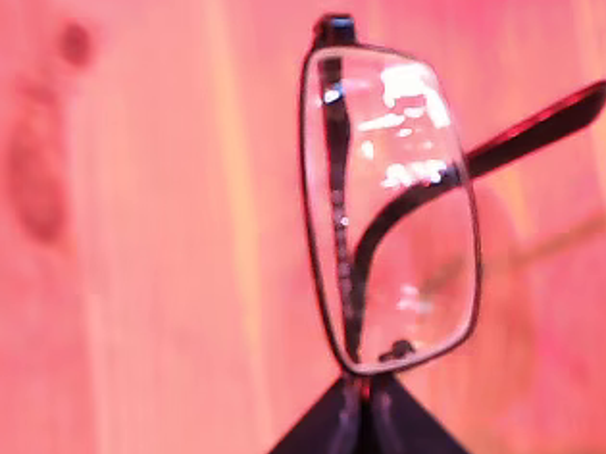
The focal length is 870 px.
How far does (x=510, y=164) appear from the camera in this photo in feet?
0.68

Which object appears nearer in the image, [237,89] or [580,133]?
[580,133]

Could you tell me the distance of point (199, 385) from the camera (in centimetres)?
23.2

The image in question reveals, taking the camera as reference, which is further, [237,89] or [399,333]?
[237,89]

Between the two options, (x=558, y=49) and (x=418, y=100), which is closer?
(x=418, y=100)

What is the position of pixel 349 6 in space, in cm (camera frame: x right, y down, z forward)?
(1.2, -5.6, 22.2)

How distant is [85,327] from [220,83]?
7.7 cm

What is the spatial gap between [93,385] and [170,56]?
0.09m

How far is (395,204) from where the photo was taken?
0.13m

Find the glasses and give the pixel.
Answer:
(387, 210)

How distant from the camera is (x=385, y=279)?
134 millimetres

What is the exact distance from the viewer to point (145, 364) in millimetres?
238

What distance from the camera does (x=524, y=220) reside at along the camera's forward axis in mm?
205

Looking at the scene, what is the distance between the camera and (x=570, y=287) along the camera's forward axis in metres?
0.20

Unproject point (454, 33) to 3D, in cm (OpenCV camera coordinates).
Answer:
(3.7, -4.8, 21.2)

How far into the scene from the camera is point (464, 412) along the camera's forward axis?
208 millimetres

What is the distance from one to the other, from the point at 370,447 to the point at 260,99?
0.13m

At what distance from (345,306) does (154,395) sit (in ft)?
0.39
